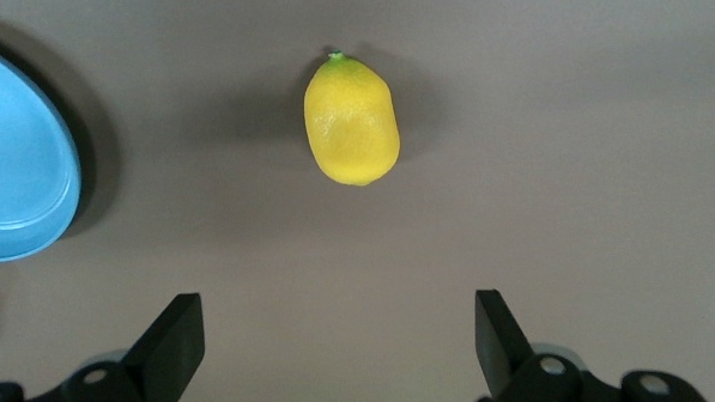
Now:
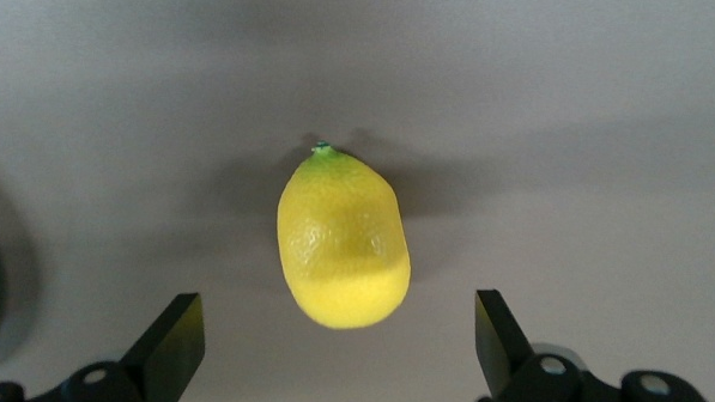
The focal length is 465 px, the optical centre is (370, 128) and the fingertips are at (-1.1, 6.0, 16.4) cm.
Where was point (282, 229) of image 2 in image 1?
[308, 109]
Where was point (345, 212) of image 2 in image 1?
[354, 97]
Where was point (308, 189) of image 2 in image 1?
[327, 82]
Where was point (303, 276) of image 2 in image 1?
[324, 143]
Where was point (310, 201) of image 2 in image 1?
[329, 90]
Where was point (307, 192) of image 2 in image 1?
[326, 83]
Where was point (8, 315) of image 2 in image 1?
[98, 187]
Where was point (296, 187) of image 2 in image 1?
[318, 81]
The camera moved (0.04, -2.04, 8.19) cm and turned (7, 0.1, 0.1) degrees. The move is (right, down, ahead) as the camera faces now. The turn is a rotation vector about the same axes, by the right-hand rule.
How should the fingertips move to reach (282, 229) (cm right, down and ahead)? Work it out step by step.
In image 1: (308, 109)
Lens distortion: small
Corrected for the turn = (308, 109) rotated by (-7, -0.1, -0.1) degrees = (307, 166)
Disparity in y = 166 - 229 = -63 px
Pixels from centre = 166 - 128 = 38 px
Depth = (focal length * move down - pixels from centre * move ahead) / disparity = (465 * (-2.04) - 38 * 8.19) / (-63) = (-948.6 - 311.22) / (-63) = -1259.82 / (-63) = 20.0 cm
Right of the camera = (x - centre x) * depth / focal length = (282 - 370) * 20.0 / 465 = -3.8 cm
Down from the camera = (y - centre y) * depth / focal length = (229 - 128) * 20.0 / 465 = 4.3 cm
Offset = (right, down, depth) - fingertips = (-3.8, 4.3, 20.0) - (-1.1, 6.0, 16.4) = (-2.7, -1.7, 3.6) cm
Would the fingertips close on that exact spot? no
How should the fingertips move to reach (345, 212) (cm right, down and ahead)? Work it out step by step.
In image 1: (354, 97)
Lens distortion: small
Corrected for the turn = (354, 97) rotated by (-7, -0.1, -0.1) degrees = (353, 154)
Disparity in y = 154 - 212 = -58 px
Pixels from centre = 154 - 128 = 26 px
Depth = (focal length * move down - pixels from centre * move ahead) / disparity = (465 * (-2.04) - 26 * 8.19) / (-58) = (-948.6 - 212.94) / (-58) = -1161.54 / (-58) = 20.0 cm
Right of the camera = (x - centre x) * depth / focal length = (345 - 370) * 20.0 / 465 = -1.1 cm
Down from the camera = (y - centre y) * depth / focal length = (212 - 128) * 20.0 / 465 = 3.6 cm
Offset = (right, down, depth) - fingertips = (-1.1, 3.6, 20.0) - (-1.1, 6.0, 16.4) = (0.0, -2.4, 3.6) cm
Would the fingertips close on that exact spot? no
